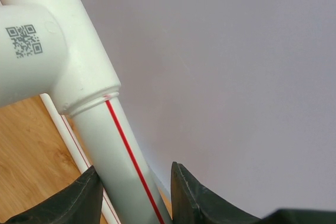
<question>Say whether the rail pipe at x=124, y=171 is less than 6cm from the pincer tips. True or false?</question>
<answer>True.</answer>
